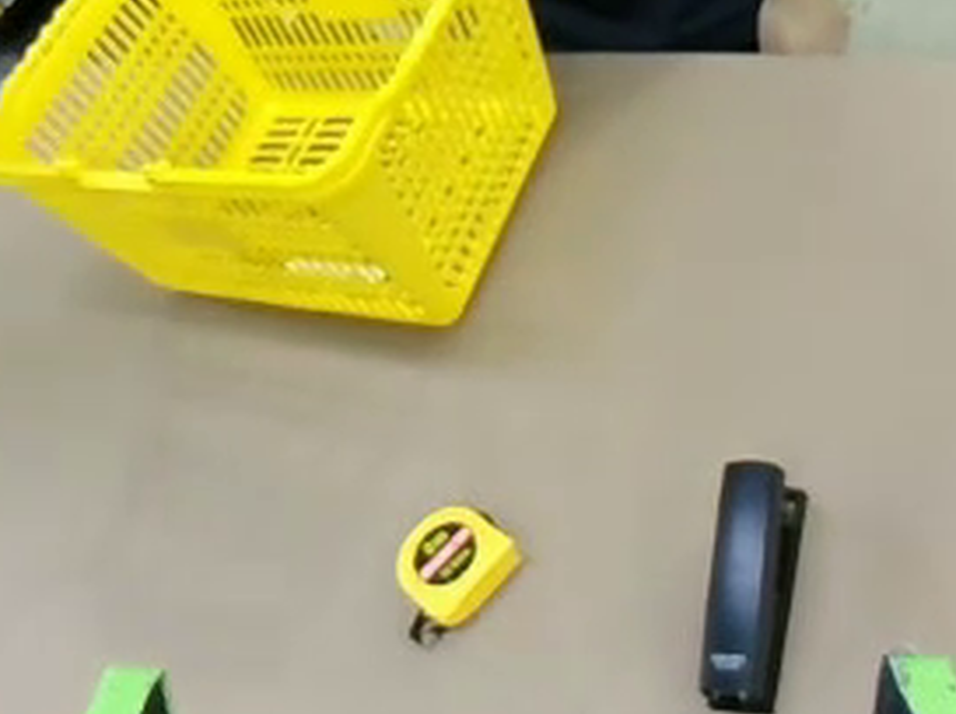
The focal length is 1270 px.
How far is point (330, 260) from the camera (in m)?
0.76
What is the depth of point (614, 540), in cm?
66.8
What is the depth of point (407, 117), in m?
0.70
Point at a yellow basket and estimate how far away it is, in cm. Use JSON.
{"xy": [285, 103], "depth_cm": 99.8}
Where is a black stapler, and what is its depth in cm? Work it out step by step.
Position in the image: (761, 516)
Edges: (737, 708), (767, 465)
Size in the image = √((767 − 737)² + (708 − 465)²) = 245 px
True size ≈ 11.6 cm
Distance from the camera = focal length × true size / size in the image = 1270 × 11.6 / 245 = 60.1 cm
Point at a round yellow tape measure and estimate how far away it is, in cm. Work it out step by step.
Position in the image: (456, 558)
Edges: (415, 604), (491, 521)
Size in the image = √((491 − 415)² + (604 − 521)²) = 113 px
True size ≈ 6.0 cm
Distance from the camera = focal length × true size / size in the image = 1270 × 6.0 / 113 = 67.4 cm
